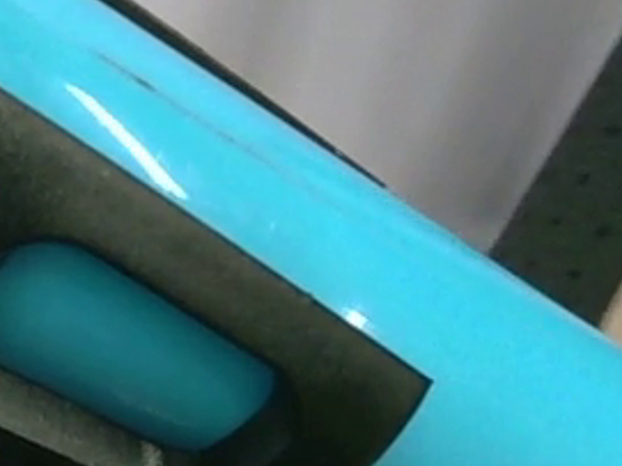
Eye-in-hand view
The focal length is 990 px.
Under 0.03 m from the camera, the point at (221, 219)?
Nope
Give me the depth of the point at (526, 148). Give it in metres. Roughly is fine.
0.46 m
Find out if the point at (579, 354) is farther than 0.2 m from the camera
Nope
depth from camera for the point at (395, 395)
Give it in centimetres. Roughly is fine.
8 cm
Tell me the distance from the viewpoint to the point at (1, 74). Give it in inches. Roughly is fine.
3 in
